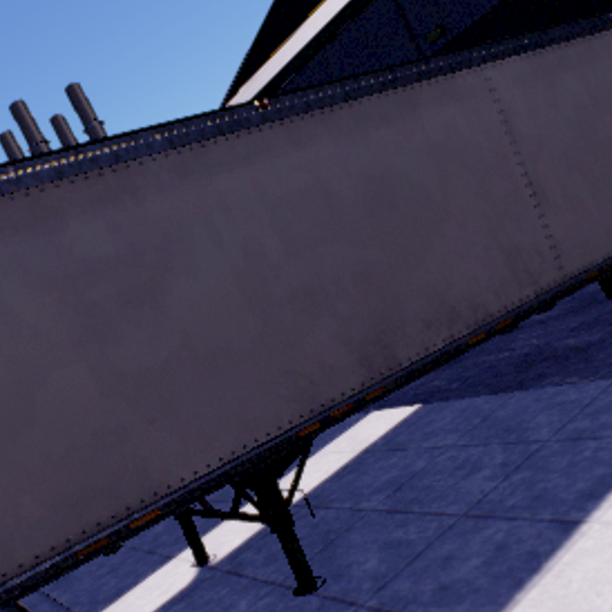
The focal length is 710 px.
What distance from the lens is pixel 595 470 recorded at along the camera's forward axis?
18.8 ft

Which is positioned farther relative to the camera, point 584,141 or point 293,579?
point 584,141

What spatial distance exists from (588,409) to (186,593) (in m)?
4.37

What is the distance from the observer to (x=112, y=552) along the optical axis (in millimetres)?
9757

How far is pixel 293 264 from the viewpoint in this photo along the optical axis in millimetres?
6298

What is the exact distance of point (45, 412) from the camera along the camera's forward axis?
16.0ft

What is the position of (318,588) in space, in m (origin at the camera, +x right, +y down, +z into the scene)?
(0.09, 2.39, 5.83)

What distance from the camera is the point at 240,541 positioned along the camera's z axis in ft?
25.8

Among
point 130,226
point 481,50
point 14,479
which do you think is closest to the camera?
point 14,479

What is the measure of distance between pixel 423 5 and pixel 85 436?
50.3 ft

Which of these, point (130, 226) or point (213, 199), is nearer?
point (130, 226)

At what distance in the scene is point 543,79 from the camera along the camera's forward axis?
8674 mm

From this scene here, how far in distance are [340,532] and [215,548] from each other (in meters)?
1.95

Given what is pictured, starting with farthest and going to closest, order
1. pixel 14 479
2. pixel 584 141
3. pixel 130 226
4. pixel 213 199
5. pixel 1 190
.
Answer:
pixel 584 141 → pixel 213 199 → pixel 130 226 → pixel 1 190 → pixel 14 479

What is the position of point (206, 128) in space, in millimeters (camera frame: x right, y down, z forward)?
(-859, -1454, 6101)

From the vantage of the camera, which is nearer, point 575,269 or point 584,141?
point 575,269

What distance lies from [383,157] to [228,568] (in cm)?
442

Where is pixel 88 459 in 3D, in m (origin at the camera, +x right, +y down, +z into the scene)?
(-1.59, 1.11, 4.96)

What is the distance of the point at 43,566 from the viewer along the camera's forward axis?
4615mm

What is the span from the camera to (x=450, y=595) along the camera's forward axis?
4.88 metres

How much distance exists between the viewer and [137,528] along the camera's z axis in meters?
5.02

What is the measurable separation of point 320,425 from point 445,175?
9.86ft

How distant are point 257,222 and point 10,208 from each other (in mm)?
2046
